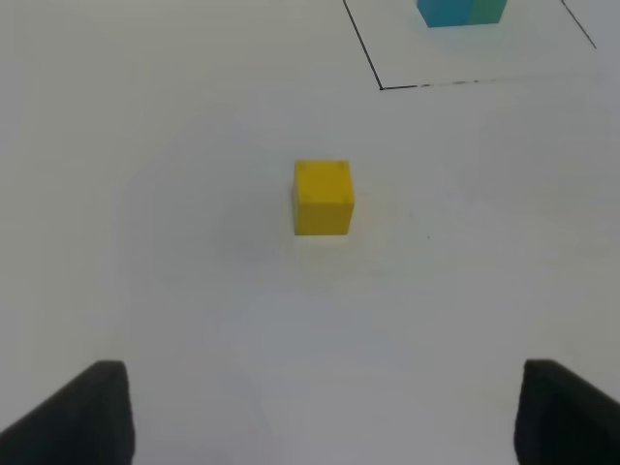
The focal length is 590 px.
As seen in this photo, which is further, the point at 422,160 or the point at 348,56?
the point at 348,56

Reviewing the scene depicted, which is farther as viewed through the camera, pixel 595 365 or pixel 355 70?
pixel 355 70

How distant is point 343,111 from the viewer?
527 millimetres

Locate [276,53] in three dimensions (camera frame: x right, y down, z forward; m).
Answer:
(-0.037, -0.176, 0.569)

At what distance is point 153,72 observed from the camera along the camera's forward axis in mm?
540

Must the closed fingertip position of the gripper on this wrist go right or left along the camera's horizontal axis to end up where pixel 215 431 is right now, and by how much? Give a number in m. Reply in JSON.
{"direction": "left", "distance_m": 0.062}

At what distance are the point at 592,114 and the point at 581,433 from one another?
1.719 feet

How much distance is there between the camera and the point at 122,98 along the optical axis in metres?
0.516

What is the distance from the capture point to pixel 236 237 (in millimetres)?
436

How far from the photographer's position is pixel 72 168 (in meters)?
0.465

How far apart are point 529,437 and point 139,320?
336 millimetres

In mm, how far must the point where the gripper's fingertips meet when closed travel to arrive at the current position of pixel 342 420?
250

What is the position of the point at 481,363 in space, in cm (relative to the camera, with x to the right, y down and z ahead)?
(10.9, 8.4, 38.7)

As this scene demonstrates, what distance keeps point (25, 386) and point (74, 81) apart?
0.284 metres

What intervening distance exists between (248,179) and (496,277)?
0.205 metres

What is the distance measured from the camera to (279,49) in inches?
22.53

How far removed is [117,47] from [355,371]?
381 millimetres

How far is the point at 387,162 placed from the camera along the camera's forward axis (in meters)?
0.494

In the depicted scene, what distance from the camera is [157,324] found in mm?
390

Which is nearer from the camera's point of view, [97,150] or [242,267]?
[242,267]

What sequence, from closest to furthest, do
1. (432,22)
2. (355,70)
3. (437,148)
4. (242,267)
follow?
(242,267)
(437,148)
(355,70)
(432,22)

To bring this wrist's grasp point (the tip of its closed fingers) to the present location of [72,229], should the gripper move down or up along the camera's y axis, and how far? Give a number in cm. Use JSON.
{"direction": "up", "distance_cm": 3.5}

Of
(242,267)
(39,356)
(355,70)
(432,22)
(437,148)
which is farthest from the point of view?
(432,22)

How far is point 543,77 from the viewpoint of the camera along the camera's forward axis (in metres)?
0.575

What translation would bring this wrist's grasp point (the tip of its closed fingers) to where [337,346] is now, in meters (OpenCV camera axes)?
(0.011, 0.043, 0.266)

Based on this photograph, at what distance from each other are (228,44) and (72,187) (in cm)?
21.6

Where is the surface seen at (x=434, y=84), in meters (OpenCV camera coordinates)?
(0.113, -0.143, 0.557)
